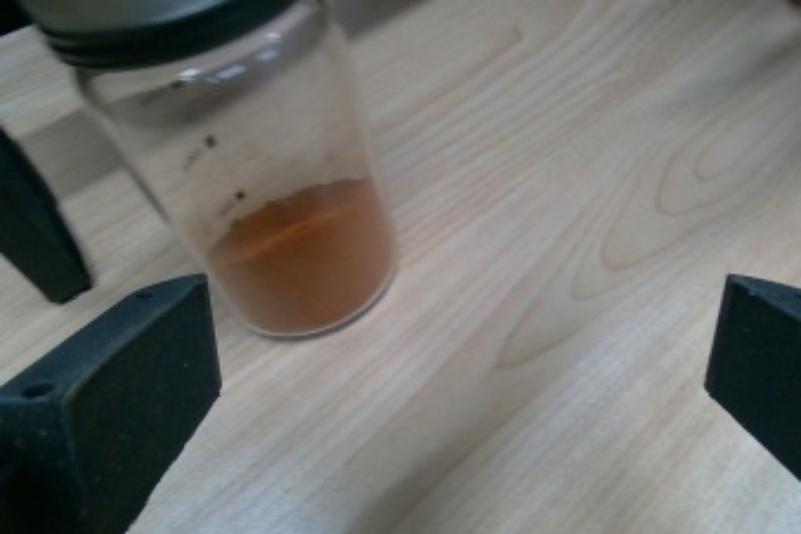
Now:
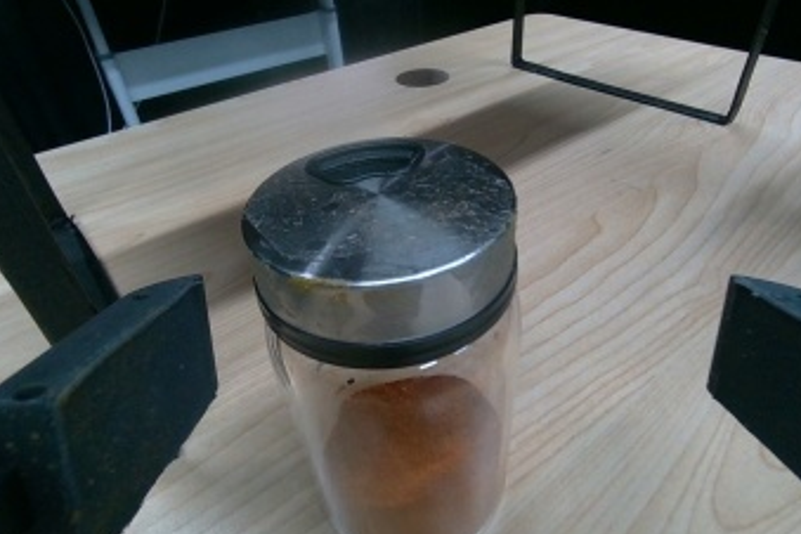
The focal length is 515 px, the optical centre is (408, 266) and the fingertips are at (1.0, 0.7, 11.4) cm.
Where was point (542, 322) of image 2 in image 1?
[452, 126]
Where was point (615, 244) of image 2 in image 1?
[535, 47]
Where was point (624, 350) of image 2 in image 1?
[533, 138]
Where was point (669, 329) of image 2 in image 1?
[581, 113]
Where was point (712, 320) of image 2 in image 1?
[626, 99]
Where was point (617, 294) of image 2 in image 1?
[532, 90]
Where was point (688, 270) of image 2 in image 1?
[608, 59]
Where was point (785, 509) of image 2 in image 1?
[672, 246]
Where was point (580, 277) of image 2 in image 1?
[495, 81]
